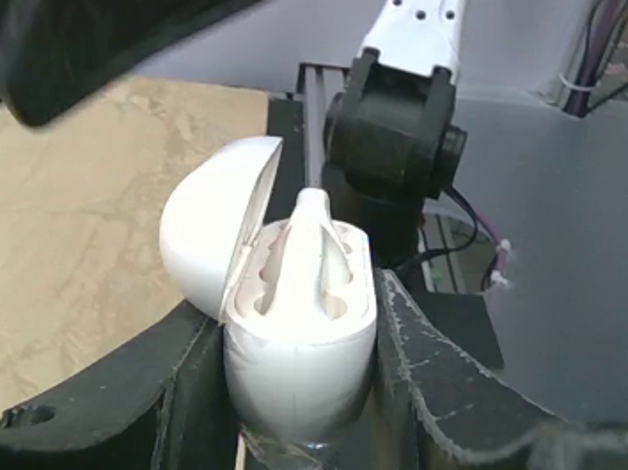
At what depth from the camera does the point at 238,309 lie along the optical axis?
0.365 ft

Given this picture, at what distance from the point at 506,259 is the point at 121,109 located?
371 mm

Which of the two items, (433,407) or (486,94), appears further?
(486,94)

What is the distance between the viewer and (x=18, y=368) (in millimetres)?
411

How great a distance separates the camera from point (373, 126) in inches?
16.49

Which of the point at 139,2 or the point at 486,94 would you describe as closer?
the point at 139,2

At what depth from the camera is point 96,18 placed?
0.411 feet

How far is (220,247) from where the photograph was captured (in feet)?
0.344

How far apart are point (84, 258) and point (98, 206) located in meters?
0.058

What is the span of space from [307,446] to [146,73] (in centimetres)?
67.7

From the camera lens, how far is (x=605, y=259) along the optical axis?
55.2 centimetres

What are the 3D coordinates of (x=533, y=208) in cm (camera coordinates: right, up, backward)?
(19.0, 2.3, -59.2)

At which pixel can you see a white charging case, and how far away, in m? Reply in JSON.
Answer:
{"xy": [298, 336], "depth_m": 0.101}

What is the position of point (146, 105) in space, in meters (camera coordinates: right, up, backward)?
(-0.159, 0.123, -0.654)

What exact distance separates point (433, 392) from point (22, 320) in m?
0.404

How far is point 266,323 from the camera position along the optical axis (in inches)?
4.07

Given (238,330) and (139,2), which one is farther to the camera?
(139,2)

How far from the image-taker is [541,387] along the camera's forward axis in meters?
0.441
